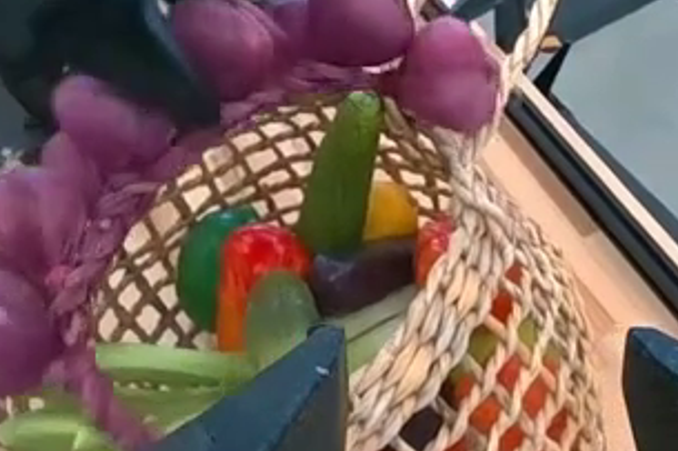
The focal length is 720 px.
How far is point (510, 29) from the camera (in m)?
0.724
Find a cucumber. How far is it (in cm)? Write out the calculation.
Position in the image: (341, 172)
Edge pixels: (311, 167), (372, 178)
Apparent size = sqrt((372 - 311)**2 + (178 - 167)**2) = 62 px
Physical size ~ 3.7 cm
Depth = focal length * physical size / apparent size = 720 * 3.7 / 62 = 43.0 cm
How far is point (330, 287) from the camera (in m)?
0.415
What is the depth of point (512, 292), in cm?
33.0
